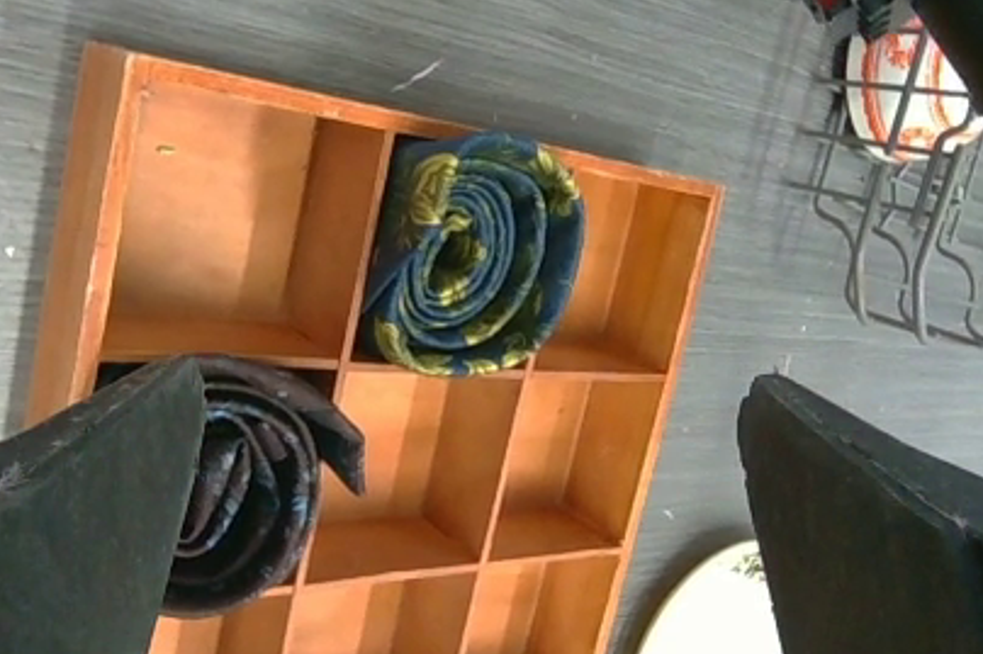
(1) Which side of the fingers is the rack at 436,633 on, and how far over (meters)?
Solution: left by 0.018m
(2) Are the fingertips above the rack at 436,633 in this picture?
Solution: yes
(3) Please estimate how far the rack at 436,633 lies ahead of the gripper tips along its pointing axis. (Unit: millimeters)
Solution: 58mm
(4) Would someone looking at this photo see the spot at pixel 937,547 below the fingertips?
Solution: yes
